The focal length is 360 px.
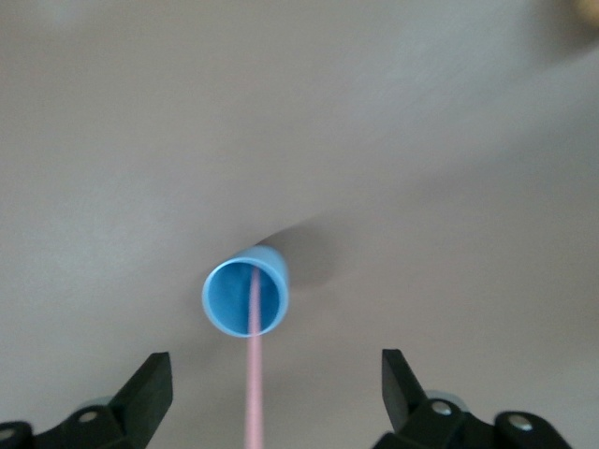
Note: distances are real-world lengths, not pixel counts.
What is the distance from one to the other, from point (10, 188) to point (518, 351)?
66.5cm

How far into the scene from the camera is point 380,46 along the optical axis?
0.393 meters

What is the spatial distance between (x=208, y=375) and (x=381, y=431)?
243 mm

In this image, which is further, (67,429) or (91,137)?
(91,137)

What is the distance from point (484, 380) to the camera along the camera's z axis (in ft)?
1.506

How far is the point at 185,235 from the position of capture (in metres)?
0.444

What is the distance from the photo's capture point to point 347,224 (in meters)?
0.432

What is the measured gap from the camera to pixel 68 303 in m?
0.469

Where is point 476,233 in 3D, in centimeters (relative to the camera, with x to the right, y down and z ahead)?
(20.6, 0.9, 42.5)

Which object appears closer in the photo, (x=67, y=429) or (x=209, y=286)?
(x=67, y=429)

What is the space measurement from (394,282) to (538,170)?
20.7cm

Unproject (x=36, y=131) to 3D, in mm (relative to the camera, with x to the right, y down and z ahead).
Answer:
(-317, -113, 429)

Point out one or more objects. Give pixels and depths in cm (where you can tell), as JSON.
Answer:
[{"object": "chopstick", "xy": [253, 393]}, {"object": "cup", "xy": [245, 301], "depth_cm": 41.8}]

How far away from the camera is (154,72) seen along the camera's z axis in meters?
0.411

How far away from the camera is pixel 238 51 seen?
40.2 centimetres

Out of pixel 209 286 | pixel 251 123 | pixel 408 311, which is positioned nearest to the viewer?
pixel 209 286

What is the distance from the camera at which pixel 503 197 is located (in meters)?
0.416

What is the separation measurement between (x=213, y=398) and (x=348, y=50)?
0.466 meters
